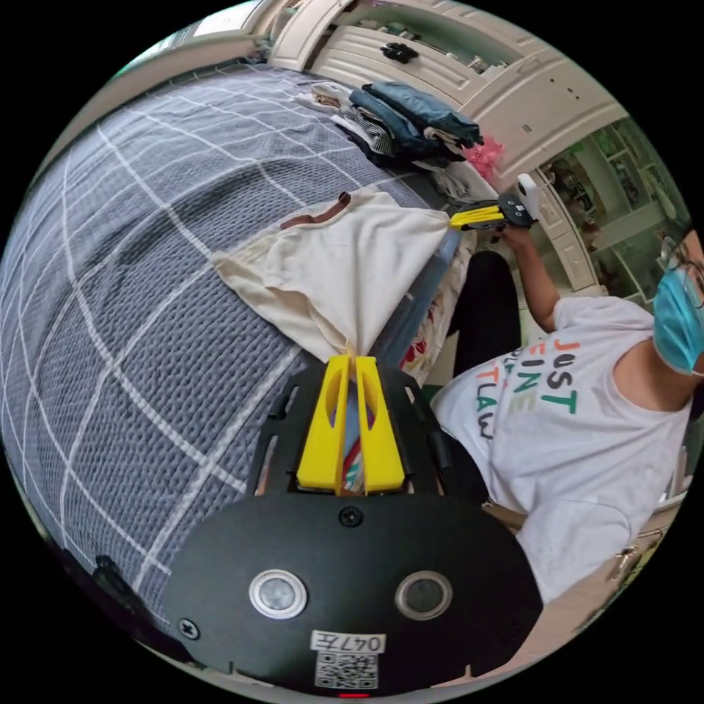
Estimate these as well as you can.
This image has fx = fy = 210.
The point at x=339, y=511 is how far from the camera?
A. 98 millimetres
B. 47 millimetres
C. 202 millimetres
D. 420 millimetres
B
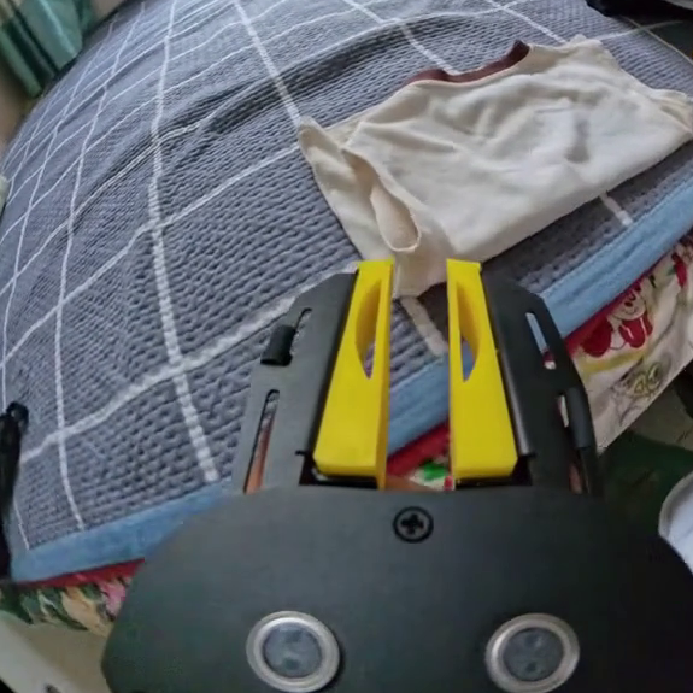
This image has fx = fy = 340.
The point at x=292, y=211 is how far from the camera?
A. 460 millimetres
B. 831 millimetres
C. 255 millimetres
C
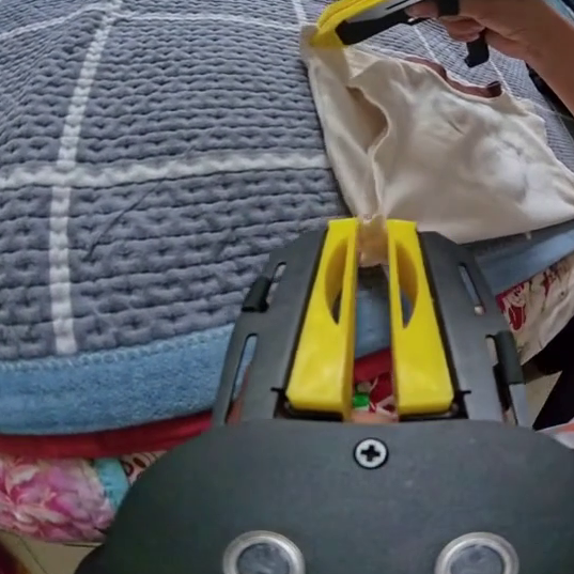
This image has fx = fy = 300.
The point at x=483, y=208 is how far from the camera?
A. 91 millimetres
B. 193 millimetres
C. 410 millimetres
B
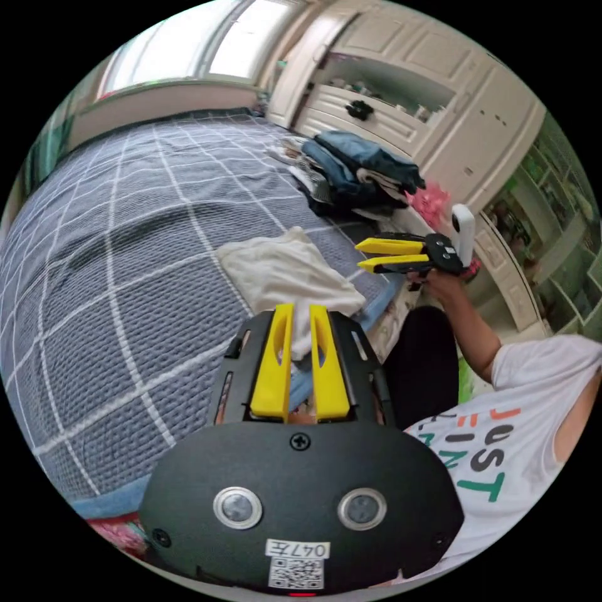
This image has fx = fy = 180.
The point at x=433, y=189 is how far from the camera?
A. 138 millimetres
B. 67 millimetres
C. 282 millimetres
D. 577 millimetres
D
